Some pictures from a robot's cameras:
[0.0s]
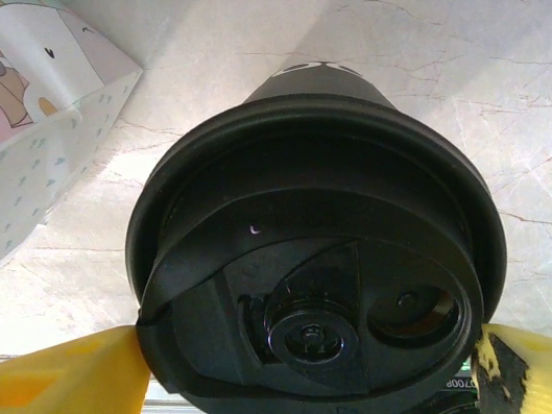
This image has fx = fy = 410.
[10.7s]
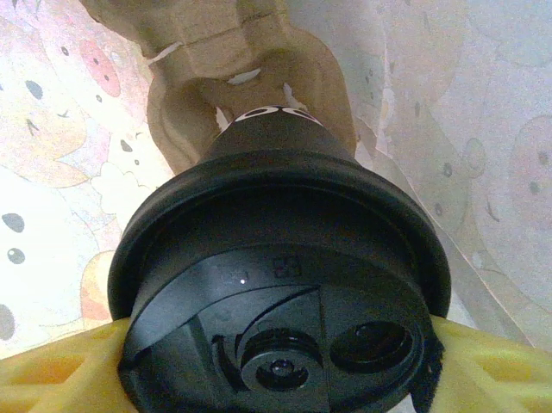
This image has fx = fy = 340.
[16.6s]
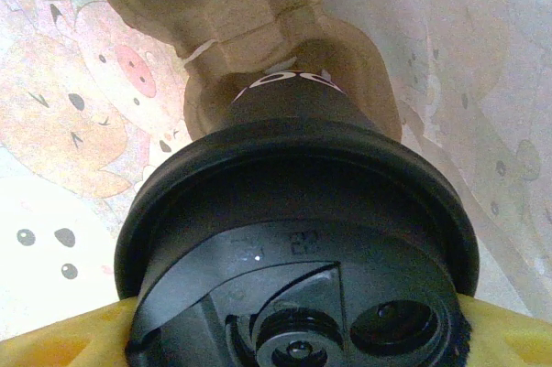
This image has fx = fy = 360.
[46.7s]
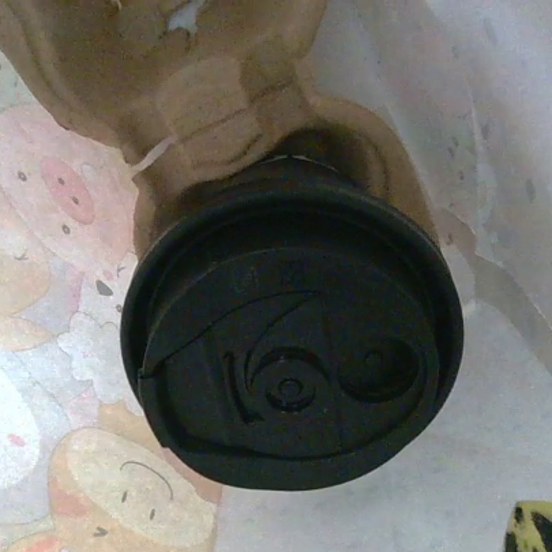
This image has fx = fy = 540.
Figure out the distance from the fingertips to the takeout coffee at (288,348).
The straight-line distance between the gripper tips and the takeout coffee at (288,348) is 1.8 inches.
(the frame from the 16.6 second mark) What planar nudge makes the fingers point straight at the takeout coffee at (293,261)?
You point straight at the takeout coffee at (293,261) after moving 0.0 inches to the left and 1.3 inches up.
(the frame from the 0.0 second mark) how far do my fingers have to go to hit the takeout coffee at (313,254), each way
Relative to the jaws and in their own frame, the takeout coffee at (313,254) is 0.0 inches to the right, 1.2 inches up and 0.3 inches back.
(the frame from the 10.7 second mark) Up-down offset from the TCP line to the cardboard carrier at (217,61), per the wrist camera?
Relative to where the jaws point in the wrist view, the cardboard carrier at (217,61) is 2.5 inches up.
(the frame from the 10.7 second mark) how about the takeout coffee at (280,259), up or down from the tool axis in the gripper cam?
From the wrist cam's viewpoint, getting the tool on the takeout coffee at (280,259) means going up.
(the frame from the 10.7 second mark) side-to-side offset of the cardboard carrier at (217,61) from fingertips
The off-center distance of the cardboard carrier at (217,61) from the gripper centerline is 1.2 inches to the left.
